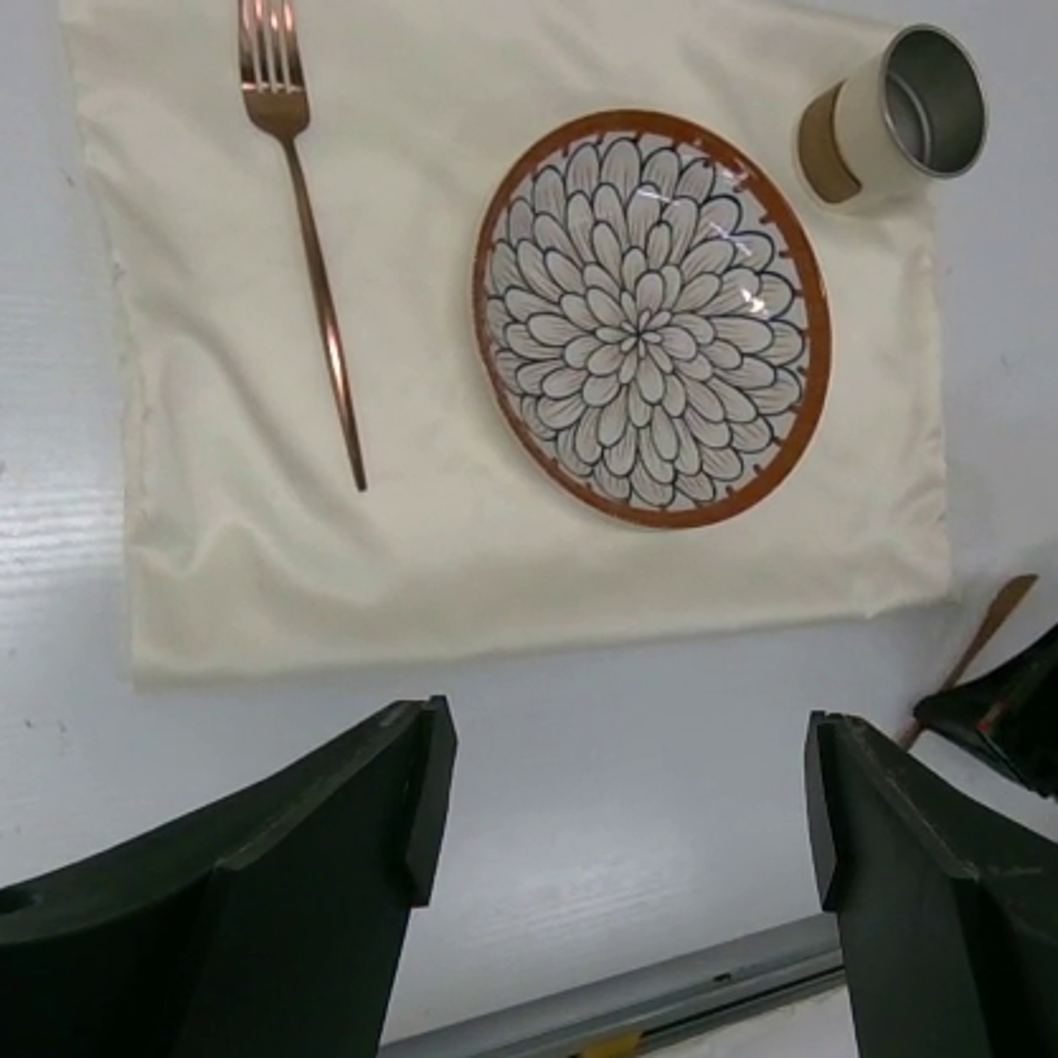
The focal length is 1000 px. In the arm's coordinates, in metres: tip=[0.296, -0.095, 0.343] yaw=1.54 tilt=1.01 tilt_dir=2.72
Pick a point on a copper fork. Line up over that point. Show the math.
Copper fork: at (270, 52)
Going straight down, the gripper lands at: (262, 663)
Error right in the image ≈ -0.003 m
Error up in the image ≈ 0.260 m
Image right, in the arm's axes = (cos(yaw), sin(yaw)) = (cos(1.54), sin(1.54)) = (0.031, 1.000)
Image up, in the arm's axes = (-sin(yaw), cos(yaw)) = (-1.000, 0.031)
Move = error right × image right + error up × image up = -0.003 × (0.031, 1.000) + 0.260 × (-1.000, 0.031) = (-0.260, 0.005) m
Goal = tip + move = (0.296, -0.095) + (-0.260, 0.005) = (0.036, -0.090) m
Distance to move = √((-0.260)² + 0.005²) = 0.260 m
Lined up before the move (within 0.02 m)? 0.260 ≥ 0.02, so no
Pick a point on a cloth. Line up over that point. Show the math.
Cloth: at (265, 569)
Going straight down, the gripper lands at: (262, 663)
Error right in the image ≈ 0.000 m
Error up in the image ≈ 0.040 m
Image right, in the arm's axes = (cos(yaw), sin(yaw)) = (cos(1.54), sin(1.54)) = (0.031, 1.000)
Image up, in the arm's axes = (-sin(yaw), cos(yaw)) = (-1.000, 0.031)
Move = error right × image right + error up × image up = 0.000 × (0.031, 1.000) + 0.040 × (-1.000, 0.031) = (-0.040, 0.001) m
Goal = tip + move = (0.296, -0.095) + (-0.040, 0.001) = (0.256, -0.094) m
Distance to move = √((-0.040)² + 0.001²) = 0.040 m
Lined up before the move (within 0.02 m)? 0.040 ≥ 0.02, so no
